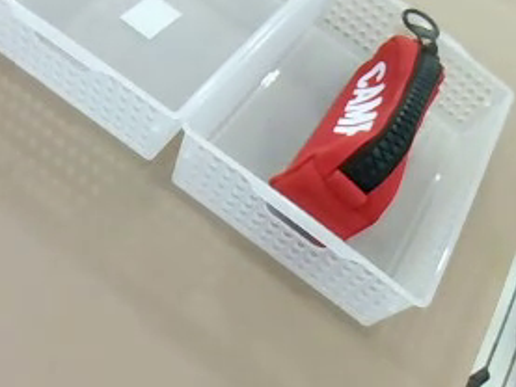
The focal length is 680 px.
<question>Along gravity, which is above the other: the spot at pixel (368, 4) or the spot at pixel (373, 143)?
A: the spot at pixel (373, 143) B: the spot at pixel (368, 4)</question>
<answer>A</answer>
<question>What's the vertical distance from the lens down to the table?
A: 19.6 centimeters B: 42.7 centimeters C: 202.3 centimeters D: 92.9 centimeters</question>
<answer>B</answer>
